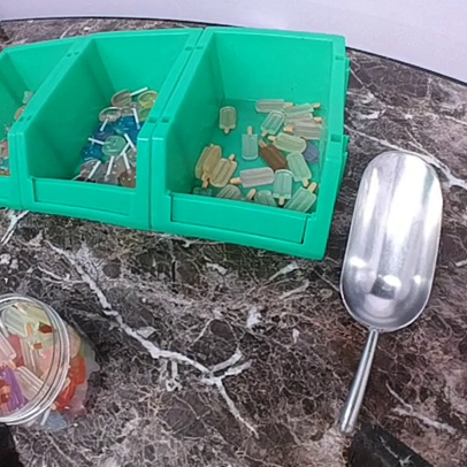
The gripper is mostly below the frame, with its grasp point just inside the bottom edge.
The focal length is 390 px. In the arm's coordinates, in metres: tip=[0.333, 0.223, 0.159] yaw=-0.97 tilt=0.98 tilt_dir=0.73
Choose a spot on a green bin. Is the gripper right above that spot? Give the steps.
Green bin: pixel (237, 67)
Spot straight below the gripper: (231, 454)
Gap right in the picture ≈ 0.031 m
Gap up in the picture ≈ 0.303 m
Picture right, in the arm's axes = (cos(yaw), sin(yaw)) = (cos(-0.97), sin(-0.97)) = (0.565, -0.825)
Picture up, in the arm's axes = (-sin(yaw), cos(yaw)) = (0.825, 0.565)
Move = gap right × picture right + gap up × picture up = 0.031 × (0.565, -0.825) + 0.303 × (0.825, 0.565) = (0.267, 0.146) m
New position = tip + move = (0.333, 0.223) + (0.267, 0.146) = (0.600, 0.369) m
Length of the move = √(0.267² + 0.146²) = 0.304 m
Lined up (within 0.02 m)? 0.304 ≥ 0.02, so no
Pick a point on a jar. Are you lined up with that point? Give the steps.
Jar: pixel (23, 365)
Spot straight below the gripper: (231, 454)
Gap right in the picture ≈ -0.120 m
Gap up in the picture ≈ 0.050 m
Picture right, in the arm's axes = (cos(yaw), sin(yaw)) = (cos(-0.97), sin(-0.97)) = (0.565, -0.825)
Picture up, in the arm's axes = (-sin(yaw), cos(yaw)) = (0.825, 0.565)
Move = gap right × picture right + gap up × picture up = -0.120 × (0.565, -0.825) + 0.050 × (0.825, 0.565) = (-0.027, 0.127) m
New position = tip + move = (0.333, 0.223) + (-0.027, 0.127) = (0.306, 0.350) m
Length of the move = √((-0.027)² + 0.127²) = 0.130 m
Lined up (within 0.02 m)? 0.130 ≥ 0.02, so no
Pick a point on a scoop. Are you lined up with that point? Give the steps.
Scoop: pixel (391, 253)
Spot straight below the gripper: (231, 454)
Gap right in the picture ≈ 0.108 m
Gap up in the picture ≈ 0.105 m
Picture right, in the arm's axes = (cos(yaw), sin(yaw)) = (cos(-0.97), sin(-0.97)) = (0.565, -0.825)
Picture up, in the arm's axes = (-sin(yaw), cos(yaw)) = (0.825, 0.565)
Move = gap right × picture right + gap up × picture up = 0.108 × (0.565, -0.825) + 0.105 × (0.825, 0.565) = (0.148, -0.030) m
New position = tip + move = (0.333, 0.223) + (0.148, -0.030) = (0.481, 0.193) m
Length of the move = √(0.148² + (-0.030)²) = 0.151 m
Lined up (within 0.02 m)? 0.151 ≥ 0.02, so no
